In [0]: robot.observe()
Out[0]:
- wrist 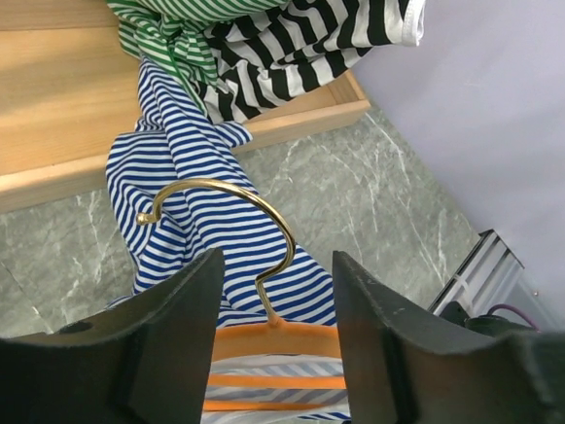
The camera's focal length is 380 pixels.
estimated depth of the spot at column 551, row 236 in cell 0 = 62 cm.
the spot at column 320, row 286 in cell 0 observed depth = 31 cm.
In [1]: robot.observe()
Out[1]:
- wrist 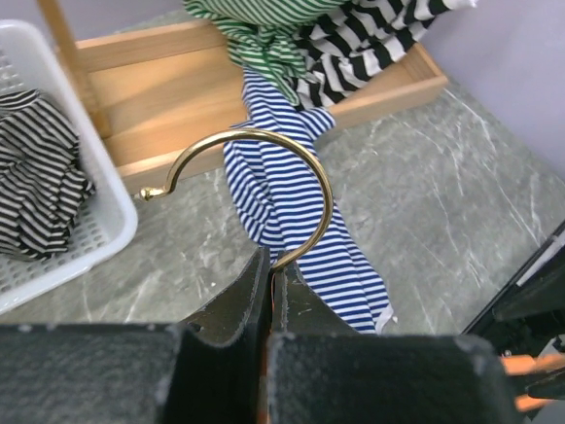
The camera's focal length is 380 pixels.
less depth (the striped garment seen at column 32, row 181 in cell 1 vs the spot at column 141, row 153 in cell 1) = The striped garment seen at column 32, row 181 in cell 1.
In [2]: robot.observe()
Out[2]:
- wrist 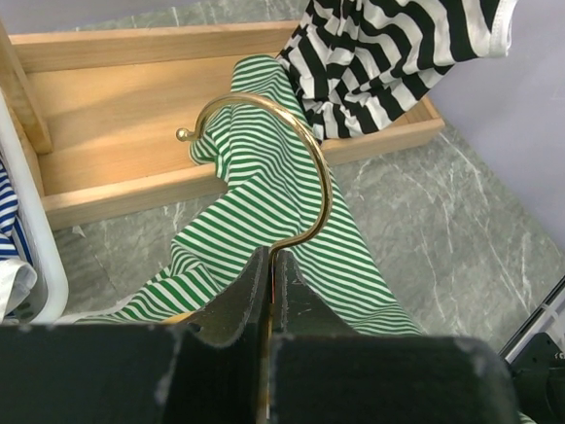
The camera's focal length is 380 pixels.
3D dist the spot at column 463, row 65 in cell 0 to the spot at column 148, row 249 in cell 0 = 54 cm.
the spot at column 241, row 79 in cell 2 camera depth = 50 cm.
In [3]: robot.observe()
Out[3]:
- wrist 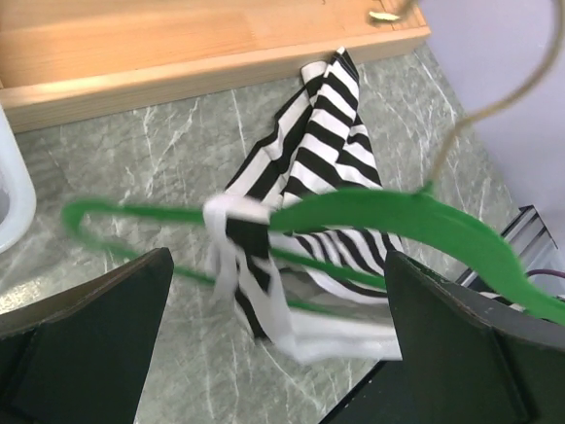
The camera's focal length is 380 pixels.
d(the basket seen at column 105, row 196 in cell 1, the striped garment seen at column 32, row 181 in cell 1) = 8 cm.
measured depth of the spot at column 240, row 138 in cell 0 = 47 cm.
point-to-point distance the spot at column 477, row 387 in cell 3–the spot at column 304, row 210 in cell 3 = 11 cm.
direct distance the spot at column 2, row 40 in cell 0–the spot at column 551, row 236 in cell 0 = 84 cm.
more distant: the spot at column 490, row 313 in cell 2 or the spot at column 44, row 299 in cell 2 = The spot at column 490, row 313 in cell 2.
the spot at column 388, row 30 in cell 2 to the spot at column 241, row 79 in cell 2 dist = 19 cm.
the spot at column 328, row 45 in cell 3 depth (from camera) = 47 cm.
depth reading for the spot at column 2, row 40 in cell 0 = 45 cm.
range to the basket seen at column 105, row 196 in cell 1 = 45 cm.
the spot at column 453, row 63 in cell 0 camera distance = 59 cm.
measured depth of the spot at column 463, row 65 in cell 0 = 58 cm.
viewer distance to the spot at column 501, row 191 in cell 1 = 62 cm.
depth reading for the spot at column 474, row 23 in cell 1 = 67 cm.
